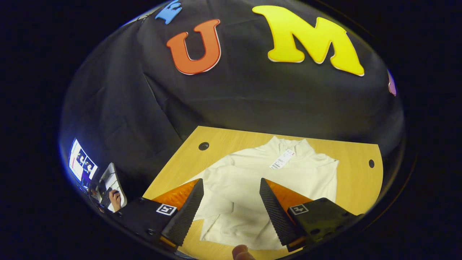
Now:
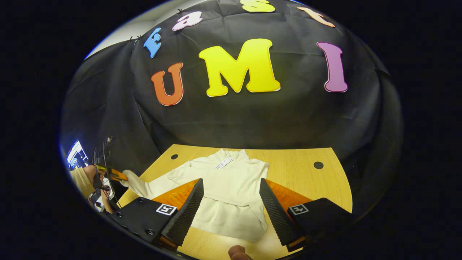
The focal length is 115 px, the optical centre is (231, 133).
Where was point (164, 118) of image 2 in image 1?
[186, 92]
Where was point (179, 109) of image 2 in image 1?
[212, 79]
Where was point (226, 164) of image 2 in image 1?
[287, 160]
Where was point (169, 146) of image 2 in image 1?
[193, 129]
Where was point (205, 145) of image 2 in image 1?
[248, 130]
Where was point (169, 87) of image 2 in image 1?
[195, 50]
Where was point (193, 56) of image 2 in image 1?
[239, 11]
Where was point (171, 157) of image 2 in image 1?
[200, 147]
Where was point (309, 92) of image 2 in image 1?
out of view
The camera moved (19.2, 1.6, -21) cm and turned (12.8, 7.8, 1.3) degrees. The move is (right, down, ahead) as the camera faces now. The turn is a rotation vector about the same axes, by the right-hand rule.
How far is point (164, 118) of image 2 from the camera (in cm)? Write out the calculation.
Match in image 1: (186, 92)
Lens distortion: too large to triangulate
Depth by eye ≈ 76.1 cm
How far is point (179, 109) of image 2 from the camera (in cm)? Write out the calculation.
Match in image 1: (212, 79)
Lens distortion: too large to triangulate
Depth by eye ≈ 68.6 cm
